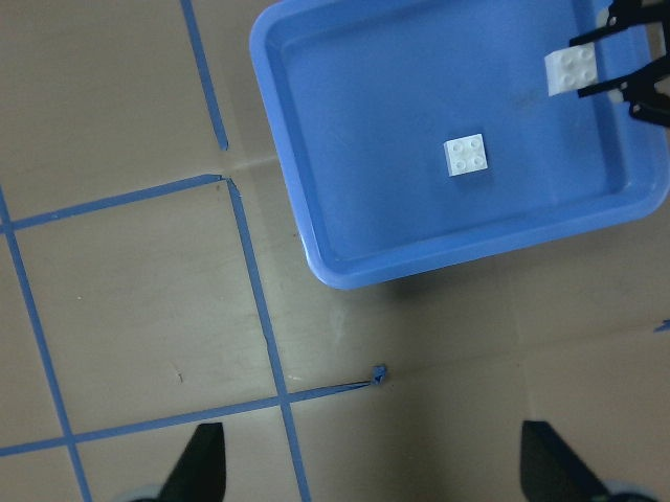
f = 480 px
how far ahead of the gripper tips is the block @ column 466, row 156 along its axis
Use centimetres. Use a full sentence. The fingertips would come level with the block @ column 466, row 156 after a forward move of 30.0 centimetres.
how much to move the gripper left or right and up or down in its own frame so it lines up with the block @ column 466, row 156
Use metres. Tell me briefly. Move 0.106 metres to the right and 0.116 metres up.
